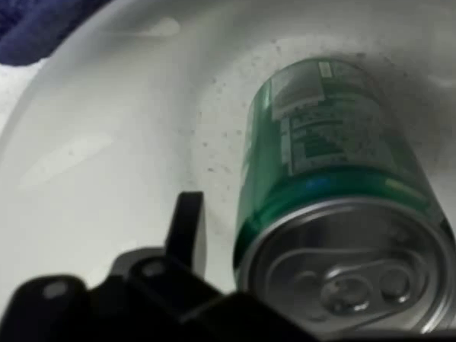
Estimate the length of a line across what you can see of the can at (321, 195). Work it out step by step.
Real size ≈ 5.0 cm
Opposite edges: (239, 199), (432, 191)
Size in the image = √((432 − 239)² + (199 − 191)²) = 193 px
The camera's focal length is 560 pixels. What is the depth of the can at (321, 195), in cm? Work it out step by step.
Depth = focal length × real size / size in the image = 560 × 5.0 / 193 = 14.5 cm
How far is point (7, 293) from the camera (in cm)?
16.7
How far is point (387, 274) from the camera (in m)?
0.136
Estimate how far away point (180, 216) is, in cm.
14.1
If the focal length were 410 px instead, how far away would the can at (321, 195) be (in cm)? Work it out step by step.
Depth = focal length × real size / size in the image = 410 × 5.0 / 193 = 10.6 cm
